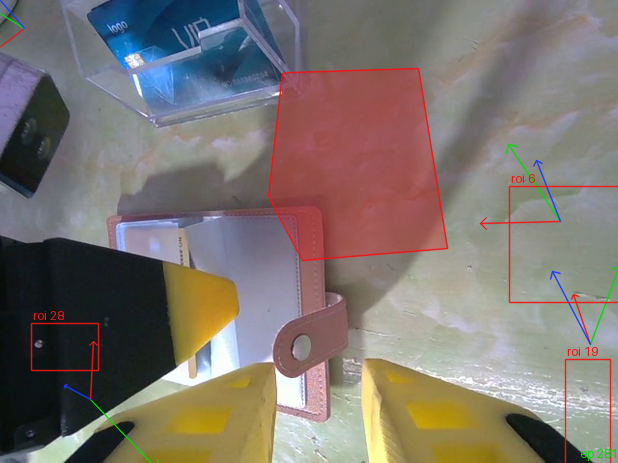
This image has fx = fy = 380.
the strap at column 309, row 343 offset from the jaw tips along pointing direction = 4.4 cm
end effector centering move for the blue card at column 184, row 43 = left: 6.2 cm / up: 7.9 cm
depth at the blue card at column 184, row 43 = 17.5 cm
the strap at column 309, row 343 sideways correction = left: 0.3 cm
